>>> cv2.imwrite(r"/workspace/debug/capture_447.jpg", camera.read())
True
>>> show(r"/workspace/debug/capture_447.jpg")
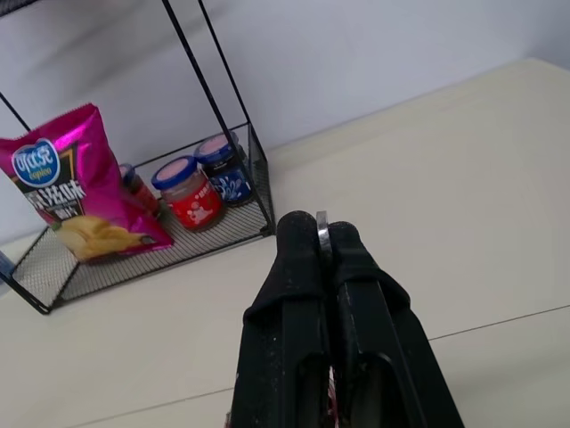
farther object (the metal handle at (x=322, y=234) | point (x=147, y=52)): point (x=147, y=52)
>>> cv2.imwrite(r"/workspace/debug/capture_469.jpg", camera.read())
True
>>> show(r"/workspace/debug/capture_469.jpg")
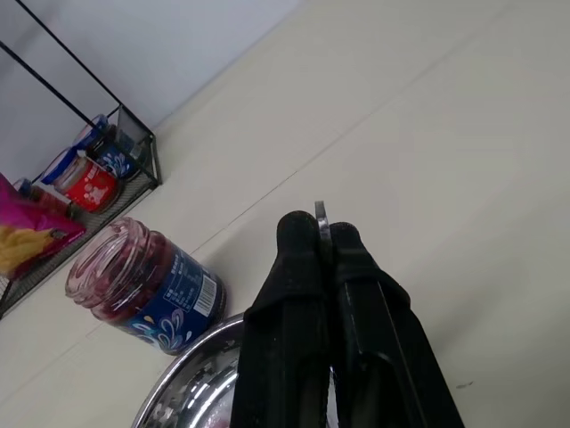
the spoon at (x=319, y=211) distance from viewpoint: 102 millimeters
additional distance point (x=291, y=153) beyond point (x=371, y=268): 243 millimeters
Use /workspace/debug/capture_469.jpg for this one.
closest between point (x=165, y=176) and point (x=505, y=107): point (x=505, y=107)
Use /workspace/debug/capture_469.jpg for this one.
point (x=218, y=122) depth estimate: 468 millimeters
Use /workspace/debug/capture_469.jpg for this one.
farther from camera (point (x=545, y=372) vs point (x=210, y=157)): point (x=210, y=157)
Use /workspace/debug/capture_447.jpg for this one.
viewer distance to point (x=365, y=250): 84 millimeters
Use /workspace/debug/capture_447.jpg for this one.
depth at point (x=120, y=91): 523 millimeters
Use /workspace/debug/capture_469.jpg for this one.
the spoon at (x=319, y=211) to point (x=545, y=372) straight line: 105 millimeters
